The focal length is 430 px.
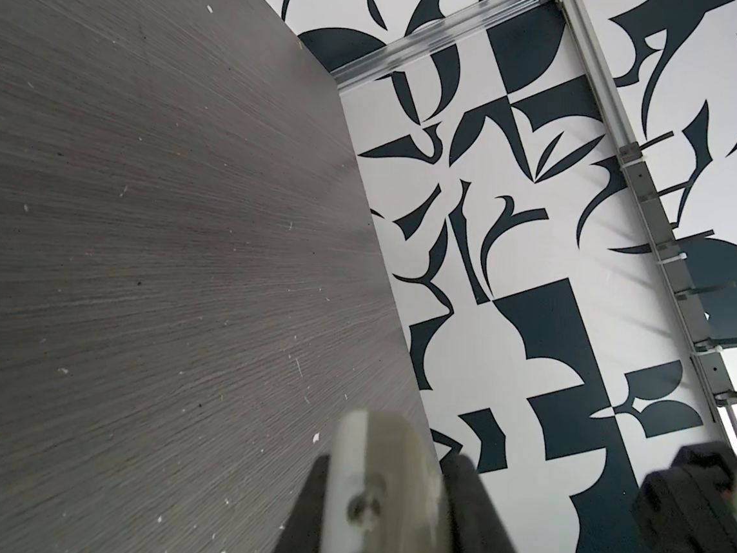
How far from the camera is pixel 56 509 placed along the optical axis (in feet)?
0.616

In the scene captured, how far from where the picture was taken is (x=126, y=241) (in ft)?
0.820

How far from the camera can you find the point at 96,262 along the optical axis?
22.8cm

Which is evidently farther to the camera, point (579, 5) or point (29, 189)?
point (579, 5)

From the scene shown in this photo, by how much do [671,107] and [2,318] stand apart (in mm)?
863

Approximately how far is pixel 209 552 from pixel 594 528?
69.8 centimetres

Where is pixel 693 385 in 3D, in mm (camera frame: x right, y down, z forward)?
(513, 159, 674)

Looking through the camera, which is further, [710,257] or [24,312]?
[710,257]

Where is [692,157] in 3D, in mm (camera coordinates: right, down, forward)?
(531, -182, 667)

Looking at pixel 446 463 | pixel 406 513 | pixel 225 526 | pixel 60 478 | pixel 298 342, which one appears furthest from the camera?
pixel 298 342

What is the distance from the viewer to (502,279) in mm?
761

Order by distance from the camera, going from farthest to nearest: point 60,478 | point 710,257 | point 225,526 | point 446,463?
1. point 710,257
2. point 225,526
3. point 60,478
4. point 446,463

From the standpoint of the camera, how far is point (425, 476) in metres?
0.073

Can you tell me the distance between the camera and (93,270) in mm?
226

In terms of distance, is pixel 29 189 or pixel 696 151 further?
pixel 696 151

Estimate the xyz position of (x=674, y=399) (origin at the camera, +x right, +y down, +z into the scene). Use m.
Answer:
(0.488, 0.181, 0.682)

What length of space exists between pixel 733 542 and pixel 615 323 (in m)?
0.665

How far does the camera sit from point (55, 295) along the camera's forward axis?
0.205 metres

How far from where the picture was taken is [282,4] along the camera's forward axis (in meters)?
0.619

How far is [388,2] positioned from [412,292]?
18.60 inches

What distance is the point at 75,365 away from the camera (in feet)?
0.680

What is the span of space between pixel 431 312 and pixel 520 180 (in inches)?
10.80

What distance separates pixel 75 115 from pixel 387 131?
64.5 cm
